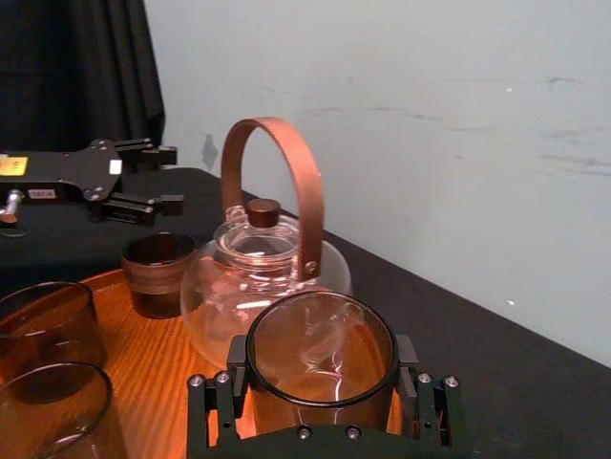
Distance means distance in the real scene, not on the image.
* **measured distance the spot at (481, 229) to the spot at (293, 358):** 27.7 cm
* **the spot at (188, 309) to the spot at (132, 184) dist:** 54.5 cm
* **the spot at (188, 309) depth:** 29.3 cm
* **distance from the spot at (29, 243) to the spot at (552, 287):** 61.3 cm
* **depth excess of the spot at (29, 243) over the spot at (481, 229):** 10.5 cm
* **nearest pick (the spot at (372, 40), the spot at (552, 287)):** The spot at (552, 287)
